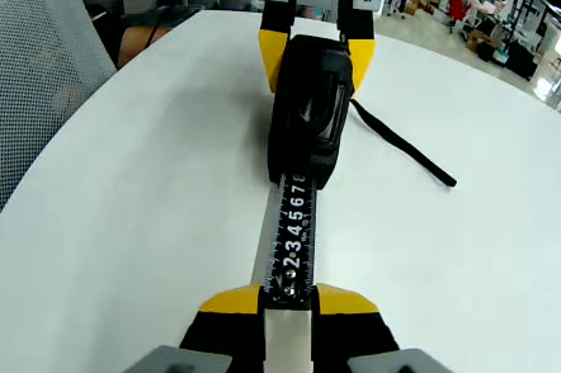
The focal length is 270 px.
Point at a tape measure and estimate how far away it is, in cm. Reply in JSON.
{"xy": [290, 272], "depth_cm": 12.3}
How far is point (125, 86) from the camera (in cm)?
25.0
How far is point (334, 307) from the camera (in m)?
0.08
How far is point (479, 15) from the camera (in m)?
3.64
